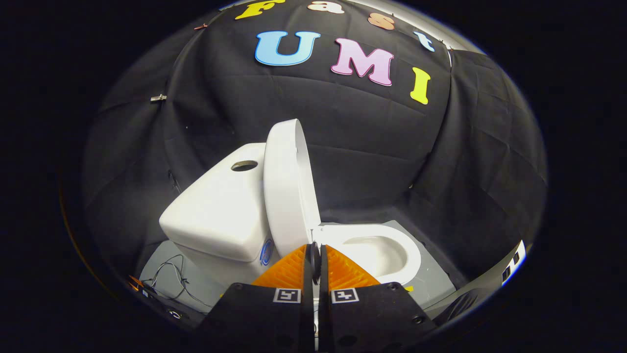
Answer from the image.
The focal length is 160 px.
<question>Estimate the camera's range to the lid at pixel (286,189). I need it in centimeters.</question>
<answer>12.9 centimeters</answer>
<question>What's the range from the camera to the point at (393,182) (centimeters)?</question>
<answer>102.3 centimeters</answer>
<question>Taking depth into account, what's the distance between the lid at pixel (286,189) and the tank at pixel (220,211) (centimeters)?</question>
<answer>7.7 centimeters</answer>
